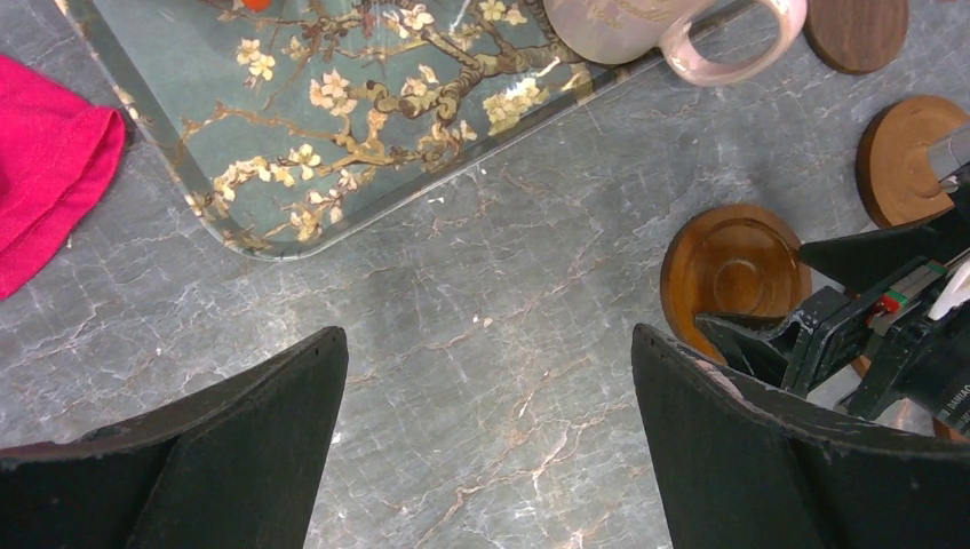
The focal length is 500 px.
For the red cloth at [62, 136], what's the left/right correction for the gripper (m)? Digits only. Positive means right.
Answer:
-0.215
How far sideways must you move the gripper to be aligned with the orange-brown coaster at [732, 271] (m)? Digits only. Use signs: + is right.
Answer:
+0.162
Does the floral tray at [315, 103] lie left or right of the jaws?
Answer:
left
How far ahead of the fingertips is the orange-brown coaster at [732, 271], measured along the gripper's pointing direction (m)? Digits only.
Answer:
0.129
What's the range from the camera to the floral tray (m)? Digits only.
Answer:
0.277
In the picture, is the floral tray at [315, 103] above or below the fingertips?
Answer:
above
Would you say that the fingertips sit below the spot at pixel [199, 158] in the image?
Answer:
yes
